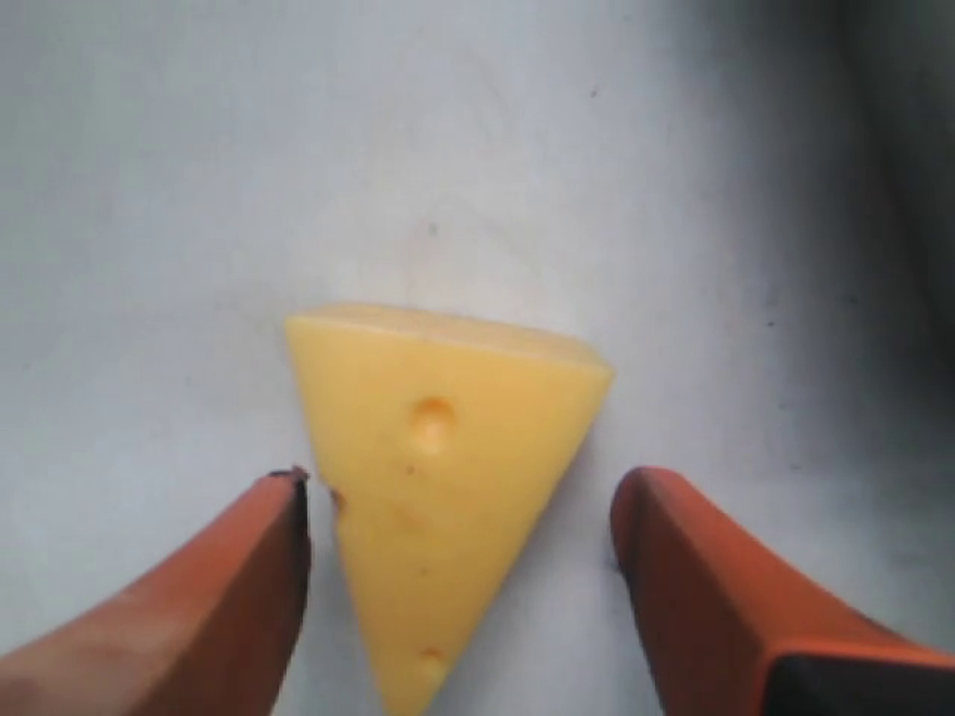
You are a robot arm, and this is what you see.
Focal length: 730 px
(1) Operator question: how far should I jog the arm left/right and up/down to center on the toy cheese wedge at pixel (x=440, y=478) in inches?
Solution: Centering the claw on the toy cheese wedge at pixel (x=440, y=478) means moving it 0.2 inches left and 0.5 inches up.
